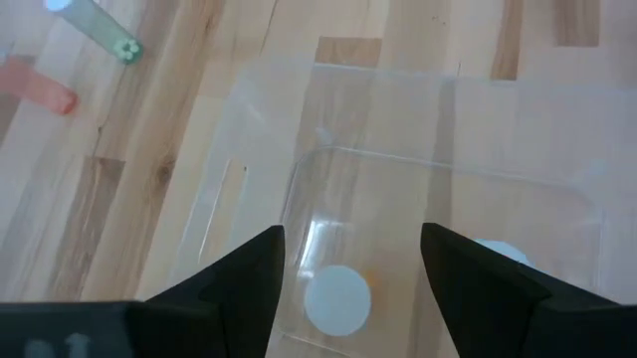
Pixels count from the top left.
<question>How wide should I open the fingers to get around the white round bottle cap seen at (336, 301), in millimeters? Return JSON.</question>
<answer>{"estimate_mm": 26}</answer>
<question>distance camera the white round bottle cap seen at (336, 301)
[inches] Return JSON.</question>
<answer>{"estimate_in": 5.0}</answer>
